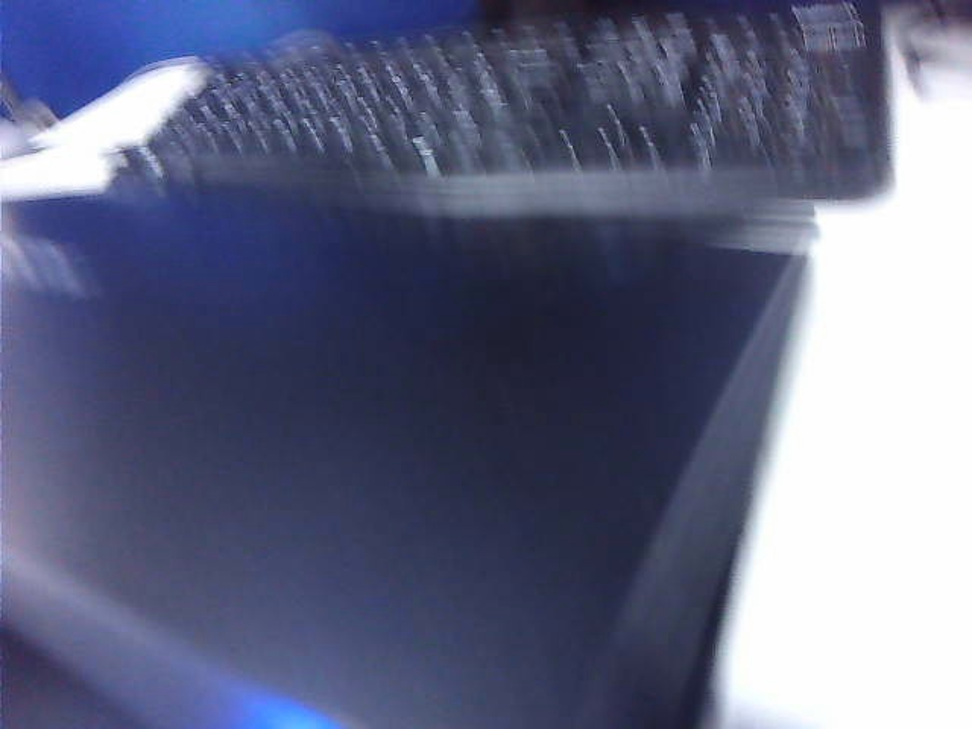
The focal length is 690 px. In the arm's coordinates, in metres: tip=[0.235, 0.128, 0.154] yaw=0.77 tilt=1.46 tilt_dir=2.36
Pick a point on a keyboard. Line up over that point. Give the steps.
Keyboard: at (676, 75)
Spot straight below the gripper: below the picture
Offset right in the picture ≈ 0.092 m
Offset up in the picture ≈ 0.331 m
Picture right, in the arm's axes = (cos(yaw), sin(yaw)) = (cos(0.77), sin(0.77)) = (0.718, 0.696)
Picture up, in the arm's axes = (-sin(yaw), cos(yaw)) = (-0.696, 0.718)
Move = offset right × picture right + offset up × picture up = 0.092 × (0.718, 0.696) + 0.331 × (-0.696, 0.718) = (-0.164, 0.302) m
Target = tip + move = (0.235, 0.128) + (-0.164, 0.302) = (0.071, 0.430) m
Length of the move = √((-0.164)² + 0.302²) = 0.344 m
Lined up before the move (within 0.02 m)? 0.344 ≥ 0.02, so no
